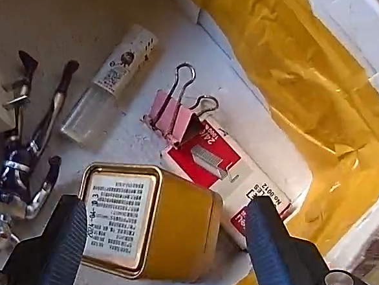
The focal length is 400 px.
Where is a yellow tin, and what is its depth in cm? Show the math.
Position in the image: (165, 226)
Opposite edges: (146, 280), (152, 165)
Span in pixels = sqrt((152 - 146)**2 + (280 - 165)**2) = 115 px
True span ~ 4.7 cm
Distance from the camera = focal length * true span / span in pixels = 400 * 4.7 / 115 = 16.3 cm
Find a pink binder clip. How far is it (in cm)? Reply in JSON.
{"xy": [173, 117], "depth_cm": 21.3}
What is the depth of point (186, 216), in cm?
16.7
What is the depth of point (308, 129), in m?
0.212
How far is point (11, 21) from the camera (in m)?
0.246
